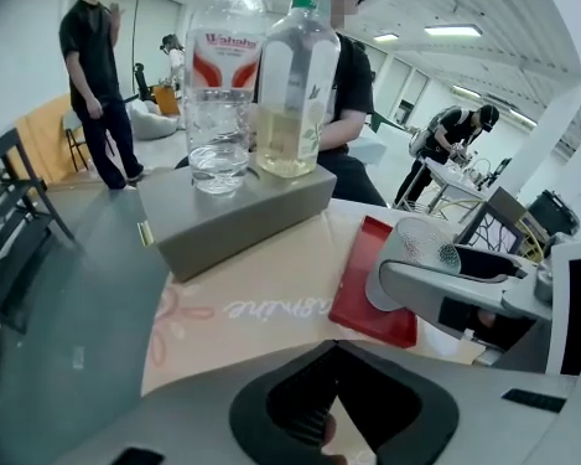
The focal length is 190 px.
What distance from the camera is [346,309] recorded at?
191 millimetres

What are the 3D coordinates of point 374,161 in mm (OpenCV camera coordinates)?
(825, -740, 1722)

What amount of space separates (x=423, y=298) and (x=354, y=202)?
0.911ft

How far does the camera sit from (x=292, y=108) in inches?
7.37

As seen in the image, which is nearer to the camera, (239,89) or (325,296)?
(239,89)

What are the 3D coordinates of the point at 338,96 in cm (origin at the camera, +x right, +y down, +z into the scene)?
(14.6, -48.2, 57.0)

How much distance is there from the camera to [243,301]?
18.9 centimetres

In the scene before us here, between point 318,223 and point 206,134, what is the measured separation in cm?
19.4

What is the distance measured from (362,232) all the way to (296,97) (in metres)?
0.210

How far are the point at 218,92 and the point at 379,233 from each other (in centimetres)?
28.4

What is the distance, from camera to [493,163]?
292.9 cm

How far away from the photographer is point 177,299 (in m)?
0.180

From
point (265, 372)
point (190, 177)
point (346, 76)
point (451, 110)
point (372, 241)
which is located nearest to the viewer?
point (265, 372)

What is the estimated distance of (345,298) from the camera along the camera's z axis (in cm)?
20.0

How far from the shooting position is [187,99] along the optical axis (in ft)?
0.448

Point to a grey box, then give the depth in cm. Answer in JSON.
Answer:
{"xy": [233, 218], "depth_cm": 19.1}

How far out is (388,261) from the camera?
0.127m

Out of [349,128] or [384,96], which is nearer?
[349,128]
